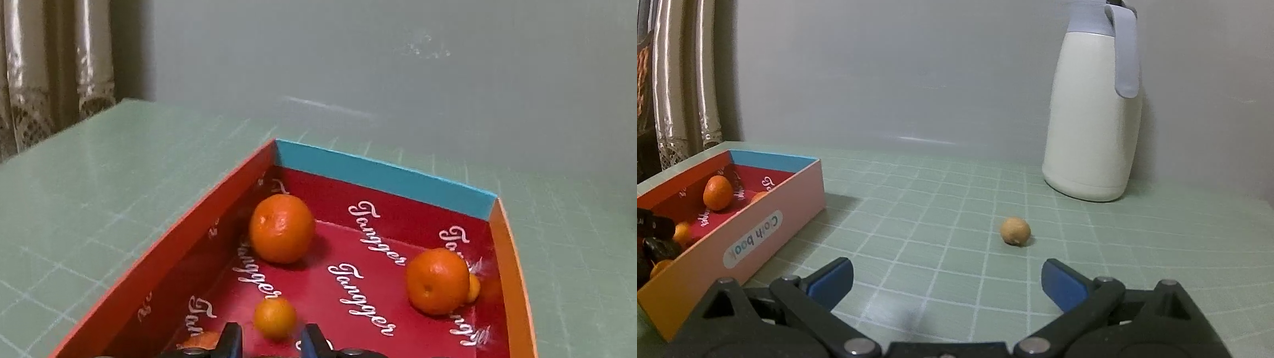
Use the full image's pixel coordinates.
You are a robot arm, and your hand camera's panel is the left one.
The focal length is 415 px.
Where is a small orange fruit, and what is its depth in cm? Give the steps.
Position in the image: (274, 319)
Opposite edges: (265, 338), (284, 298)
Size in the image = √((284 − 265)² + (338 − 298)²) = 44 px
True size ≈ 2.3 cm
Distance = focal length × true size ÷ size in the image = 415 × 2.3 ÷ 44 = 21.7 cm
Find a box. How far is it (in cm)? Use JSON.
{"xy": [385, 179], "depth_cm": 28.4}
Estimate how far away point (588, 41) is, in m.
0.344
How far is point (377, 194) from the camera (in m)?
0.292
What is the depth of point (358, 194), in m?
0.297
